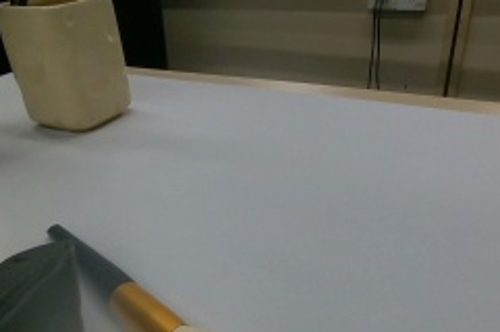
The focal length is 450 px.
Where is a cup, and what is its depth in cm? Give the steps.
Location: (61, 34)
Opposite edges: (12, 73), (122, 50)
Apparent span = sqrt((122 - 12)**2 + (73 - 50)**2) = 112 px
Actual span ~ 9.9 cm
Depth = focal length * actual span / apparent span = 450 * 9.9 / 112 = 39.8 cm
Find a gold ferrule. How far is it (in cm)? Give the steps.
Location: (152, 320)
Opposite edges: (132, 330), (158, 304)
Apparent span = sqrt((158 - 132)**2 + (330 - 304)**2) = 37 px
Actual span ~ 1.6 cm
Depth = focal length * actual span / apparent span = 450 * 1.6 / 37 = 19.5 cm
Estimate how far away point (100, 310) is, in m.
0.216
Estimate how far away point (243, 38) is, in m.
1.590
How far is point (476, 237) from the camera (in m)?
0.247
